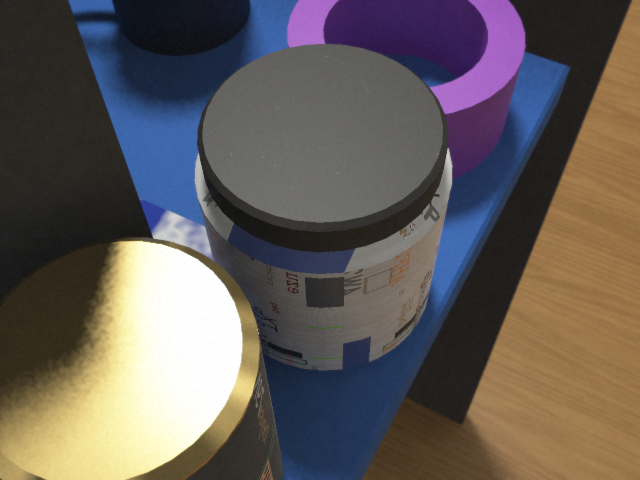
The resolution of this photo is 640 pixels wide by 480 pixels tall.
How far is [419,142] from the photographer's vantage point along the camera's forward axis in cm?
23.6

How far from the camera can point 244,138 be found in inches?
9.39

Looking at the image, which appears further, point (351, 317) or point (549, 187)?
point (549, 187)

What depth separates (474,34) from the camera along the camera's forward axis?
0.361 metres

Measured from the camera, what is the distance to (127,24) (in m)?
0.401

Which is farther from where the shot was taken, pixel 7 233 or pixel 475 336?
pixel 475 336

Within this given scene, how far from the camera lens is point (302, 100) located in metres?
0.248

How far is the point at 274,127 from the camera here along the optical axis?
24.1 cm

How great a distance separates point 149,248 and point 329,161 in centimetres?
6.4

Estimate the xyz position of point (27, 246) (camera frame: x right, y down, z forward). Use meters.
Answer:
(-0.084, 0.002, 0.213)

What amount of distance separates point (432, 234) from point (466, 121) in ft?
0.303

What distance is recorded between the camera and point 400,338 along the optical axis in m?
0.295

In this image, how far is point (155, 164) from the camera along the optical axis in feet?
1.188

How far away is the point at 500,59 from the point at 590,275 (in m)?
1.027

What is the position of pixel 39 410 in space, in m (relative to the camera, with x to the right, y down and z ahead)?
(-0.066, 0.040, 0.176)

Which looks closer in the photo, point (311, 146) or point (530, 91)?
point (311, 146)

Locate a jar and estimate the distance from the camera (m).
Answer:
(326, 199), 0.224 m

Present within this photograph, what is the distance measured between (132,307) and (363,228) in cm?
7.2
